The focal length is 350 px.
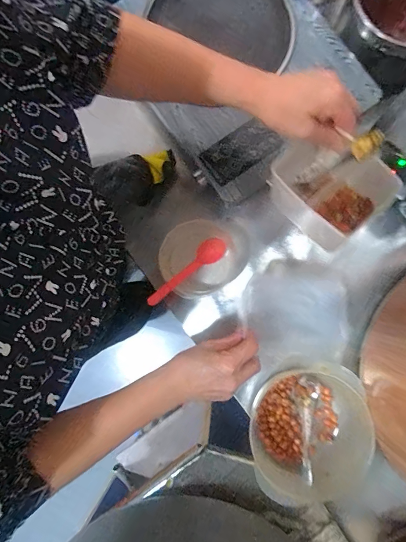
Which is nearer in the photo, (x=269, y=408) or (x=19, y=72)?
(x=19, y=72)

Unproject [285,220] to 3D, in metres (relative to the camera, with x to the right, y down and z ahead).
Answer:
(0.132, -0.080, 0.558)

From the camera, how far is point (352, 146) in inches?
15.28

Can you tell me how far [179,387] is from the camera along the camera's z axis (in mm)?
418

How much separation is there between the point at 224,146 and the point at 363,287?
1.001 feet

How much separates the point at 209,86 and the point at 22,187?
0.223 meters

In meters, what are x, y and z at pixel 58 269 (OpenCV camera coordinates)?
(-0.130, -0.001, 0.315)

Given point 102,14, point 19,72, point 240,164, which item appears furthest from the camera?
point 240,164

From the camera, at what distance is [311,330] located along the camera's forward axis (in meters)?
0.539

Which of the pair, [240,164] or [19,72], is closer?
[19,72]

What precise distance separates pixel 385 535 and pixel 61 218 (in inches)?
25.01

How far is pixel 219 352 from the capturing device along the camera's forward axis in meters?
0.424

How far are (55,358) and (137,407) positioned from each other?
5.87 inches

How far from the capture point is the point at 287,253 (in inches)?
22.02

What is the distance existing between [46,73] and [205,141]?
0.279 meters

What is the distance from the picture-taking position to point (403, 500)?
52.9 cm

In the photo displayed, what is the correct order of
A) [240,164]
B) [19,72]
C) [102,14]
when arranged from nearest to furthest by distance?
[19,72], [102,14], [240,164]

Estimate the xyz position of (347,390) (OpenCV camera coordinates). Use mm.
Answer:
(195, 161, 472)

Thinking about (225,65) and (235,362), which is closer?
(225,65)

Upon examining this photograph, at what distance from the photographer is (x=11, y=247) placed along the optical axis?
27.1 cm

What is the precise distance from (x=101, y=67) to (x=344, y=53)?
0.376m

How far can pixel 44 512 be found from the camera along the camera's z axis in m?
0.713

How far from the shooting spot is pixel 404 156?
0.474 metres
